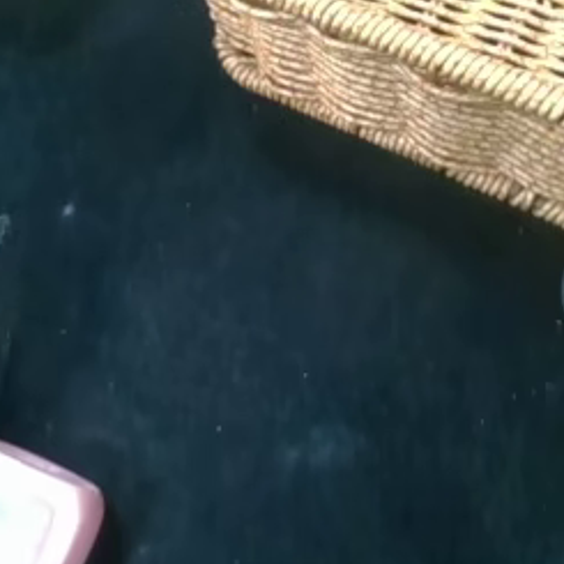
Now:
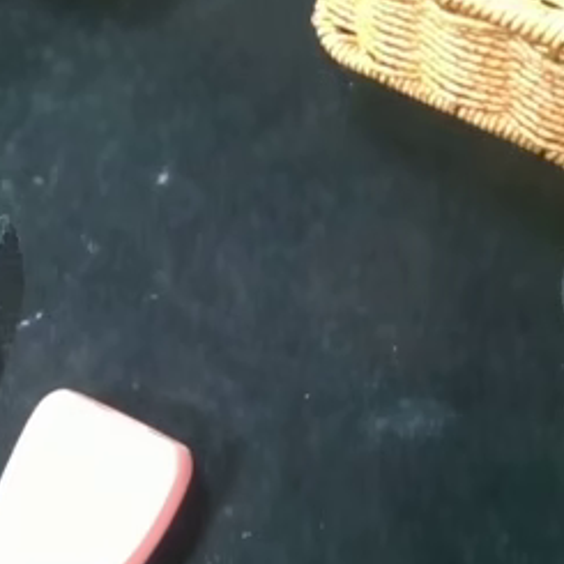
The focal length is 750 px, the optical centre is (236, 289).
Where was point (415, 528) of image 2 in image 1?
[329, 558]
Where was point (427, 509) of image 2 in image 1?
[340, 538]
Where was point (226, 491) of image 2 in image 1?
[140, 530]
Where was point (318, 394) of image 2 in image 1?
[230, 426]
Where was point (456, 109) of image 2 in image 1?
[357, 129]
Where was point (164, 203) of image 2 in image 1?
[70, 236]
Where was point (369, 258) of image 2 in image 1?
[276, 284]
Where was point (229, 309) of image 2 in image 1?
[138, 342]
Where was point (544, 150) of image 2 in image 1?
[443, 168]
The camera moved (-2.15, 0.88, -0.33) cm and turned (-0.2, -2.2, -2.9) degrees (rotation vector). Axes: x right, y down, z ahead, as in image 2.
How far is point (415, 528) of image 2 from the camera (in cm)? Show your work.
Same point in image 1: (329, 558)
Lens distortion: small
With the camera's turn undone = (329, 558) rotated by (0.2, 2.2, 2.9) degrees = (344, 562)
Parallax in x = 344 − 415 = -71 px
Pixels from centre = 344 − 236 = 108 px
Depth = (focal length × move right − pixels from centre × move ahead) / parallax = (750 × (-2.15) − 108 × (-0.33)) / (-71) = (-1612.5 − (-35.64)) / (-71) = -1576.86 / (-71) = 22.2 cm
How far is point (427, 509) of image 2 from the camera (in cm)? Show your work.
Same point in image 1: (340, 538)
Lens distortion: small
With the camera's turn undone = (340, 538) rotated by (0.2, 2.2, 2.9) degrees = (357, 542)
Parallax in x = 357 − 427 = -70 px
Pixels from centre = 357 − 236 = 121 px
Depth = (focal length × move right − pixels from centre × move ahead) / parallax = (750 × (-2.15) − 121 × (-0.33)) / (-70) = (-1612.5 − (-39.93)) / (-70) = -1572.57 / (-70) = 22.5 cm
